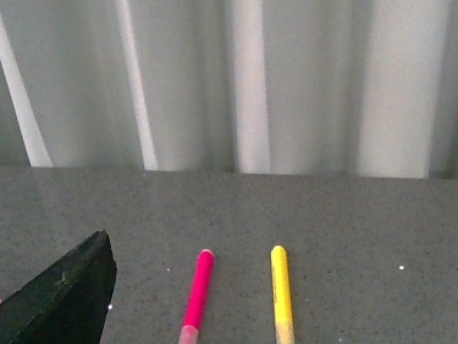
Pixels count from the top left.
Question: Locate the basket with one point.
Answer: This photo doesn't show any basket.

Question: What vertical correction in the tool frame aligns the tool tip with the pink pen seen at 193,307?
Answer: On the wrist cam picture, the pink pen seen at 193,307 is away from where the fingers aim, vertically, by 28.4 centimeters down.

